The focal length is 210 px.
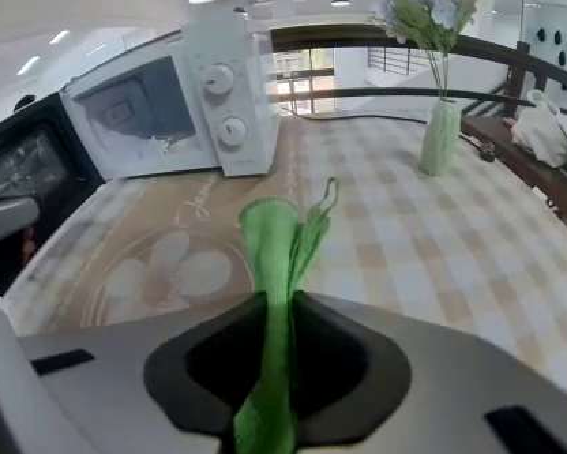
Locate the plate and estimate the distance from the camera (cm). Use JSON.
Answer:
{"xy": [161, 262], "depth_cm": 25.1}

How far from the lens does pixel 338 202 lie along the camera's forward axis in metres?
0.29

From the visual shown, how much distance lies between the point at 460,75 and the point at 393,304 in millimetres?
1794

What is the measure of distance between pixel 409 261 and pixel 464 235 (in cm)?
9.4

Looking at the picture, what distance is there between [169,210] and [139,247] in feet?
0.27

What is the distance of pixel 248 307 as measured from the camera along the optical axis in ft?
0.32

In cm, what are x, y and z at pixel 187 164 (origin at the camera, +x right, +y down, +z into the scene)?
(-19.1, -12.0, 37.1)

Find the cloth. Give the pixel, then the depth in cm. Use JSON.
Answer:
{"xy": [277, 256], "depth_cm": 11.2}

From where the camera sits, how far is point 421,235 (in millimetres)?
230

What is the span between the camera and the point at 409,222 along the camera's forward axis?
0.807 feet

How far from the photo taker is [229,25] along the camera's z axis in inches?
6.71

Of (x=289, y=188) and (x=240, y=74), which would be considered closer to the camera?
(x=240, y=74)

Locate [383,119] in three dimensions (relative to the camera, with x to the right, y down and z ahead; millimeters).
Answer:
(283, -292, 490)

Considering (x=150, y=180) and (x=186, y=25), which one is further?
(x=150, y=180)

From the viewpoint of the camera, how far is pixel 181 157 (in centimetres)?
36.3

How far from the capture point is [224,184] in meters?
0.36

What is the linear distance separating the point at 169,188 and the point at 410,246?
16.39 inches

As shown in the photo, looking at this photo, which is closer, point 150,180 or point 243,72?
point 243,72

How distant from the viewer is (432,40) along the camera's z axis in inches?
6.54
